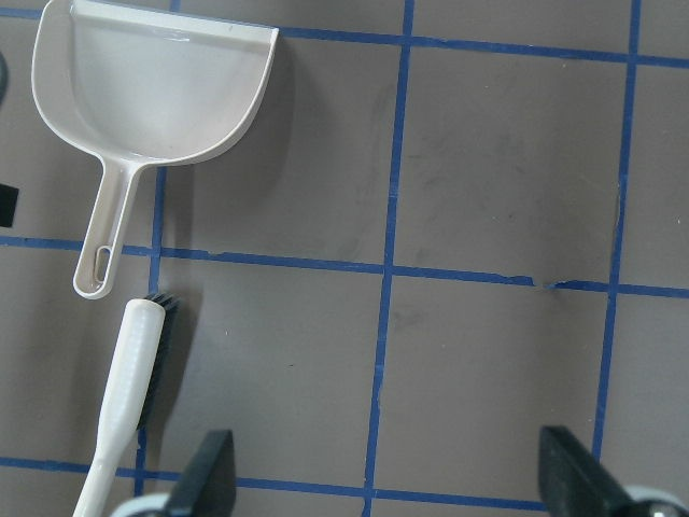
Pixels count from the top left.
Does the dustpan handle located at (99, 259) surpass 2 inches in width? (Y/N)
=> N.
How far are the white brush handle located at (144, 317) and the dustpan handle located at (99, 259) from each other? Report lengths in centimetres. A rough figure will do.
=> Close to 7 centimetres.
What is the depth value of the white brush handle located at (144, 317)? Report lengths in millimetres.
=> I'd estimate 466 millimetres.
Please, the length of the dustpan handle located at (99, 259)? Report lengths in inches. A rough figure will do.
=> 5 inches, roughly.
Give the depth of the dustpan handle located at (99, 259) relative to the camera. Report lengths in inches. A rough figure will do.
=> Roughly 18 inches.
